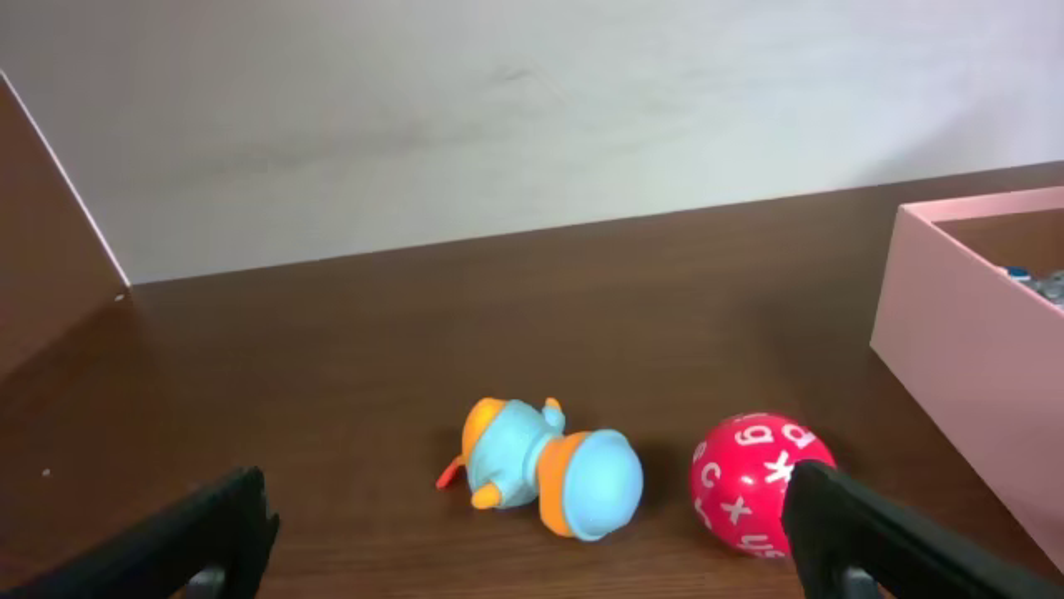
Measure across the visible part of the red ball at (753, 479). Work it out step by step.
Physical span ≈ 6.2 cm
Edge pixels: (722, 539), (785, 418)
Span in pixels = √((785 - 722)² + (539 - 418)²) = 136 px
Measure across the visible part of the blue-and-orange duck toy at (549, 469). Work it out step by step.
Physical span ≈ 10.2 cm
Edge pixels: (463, 429), (633, 509)
Span in pixels = √((633 - 463)² + (509 - 429)²) = 188 px
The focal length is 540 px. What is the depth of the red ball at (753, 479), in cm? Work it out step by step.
Distance = focal length × physical span / span in pixels = 540 × 6.2 / 136 = 24.6 cm
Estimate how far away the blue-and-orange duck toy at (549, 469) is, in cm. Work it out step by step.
Distance = focal length × physical span / span in pixels = 540 × 10.2 / 188 = 29.3 cm
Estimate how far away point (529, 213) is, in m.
0.614
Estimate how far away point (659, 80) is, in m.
0.546
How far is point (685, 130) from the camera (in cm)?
56.8
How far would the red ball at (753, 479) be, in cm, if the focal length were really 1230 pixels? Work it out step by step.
Distance = focal length × physical span / span in pixels = 1230 × 6.2 / 136 = 56.1 cm
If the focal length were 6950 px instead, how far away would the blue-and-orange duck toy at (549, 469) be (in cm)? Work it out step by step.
Distance = focal length × physical span / span in pixels = 6950 × 10.2 / 188 = 377.1 cm
